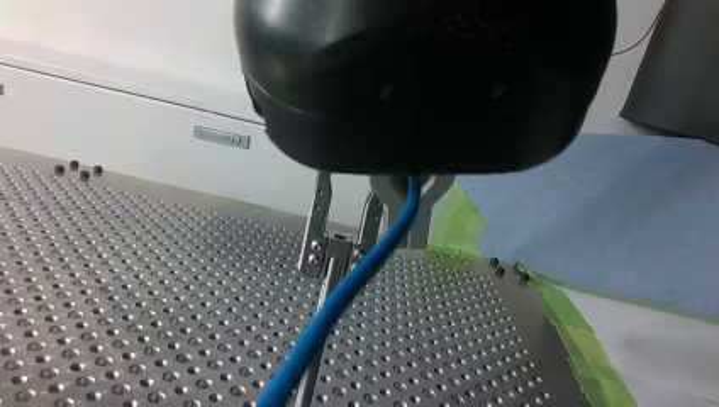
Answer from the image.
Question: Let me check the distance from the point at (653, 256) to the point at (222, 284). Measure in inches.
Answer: 27.3 in

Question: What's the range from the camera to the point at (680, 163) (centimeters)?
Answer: 99.0 cm

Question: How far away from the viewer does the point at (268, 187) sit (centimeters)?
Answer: 110.8 cm

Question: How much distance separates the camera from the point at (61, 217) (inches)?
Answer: 18.8 in

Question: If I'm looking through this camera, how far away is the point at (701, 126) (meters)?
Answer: 1.053 m

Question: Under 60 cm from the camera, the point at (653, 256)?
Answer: no

